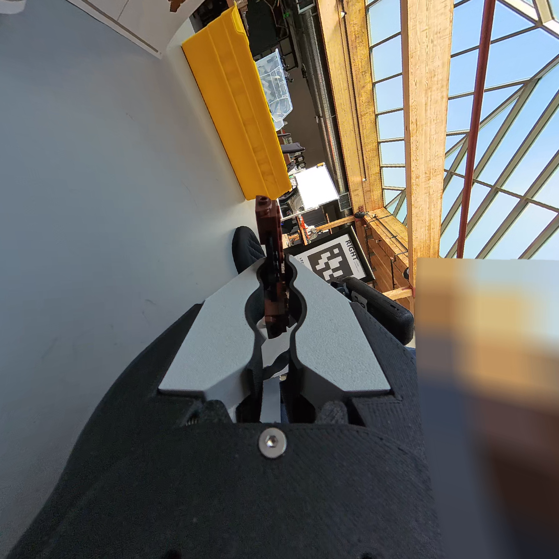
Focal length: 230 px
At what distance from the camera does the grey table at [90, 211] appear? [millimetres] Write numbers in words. one hundred twenty-nine millimetres
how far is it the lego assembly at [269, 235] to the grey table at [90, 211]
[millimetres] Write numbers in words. one hundred one millimetres
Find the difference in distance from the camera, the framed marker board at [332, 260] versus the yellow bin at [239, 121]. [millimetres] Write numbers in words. five hundred sixty-three millimetres
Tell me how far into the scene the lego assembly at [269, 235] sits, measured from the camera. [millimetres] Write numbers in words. one hundred fifteen millimetres
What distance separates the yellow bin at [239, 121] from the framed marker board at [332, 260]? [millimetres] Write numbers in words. six hundred seventy-one millimetres
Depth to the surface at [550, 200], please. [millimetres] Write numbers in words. four thousand three hundred forty-nine millimetres
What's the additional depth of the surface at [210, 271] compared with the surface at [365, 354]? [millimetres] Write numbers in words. one hundred seventy-four millimetres
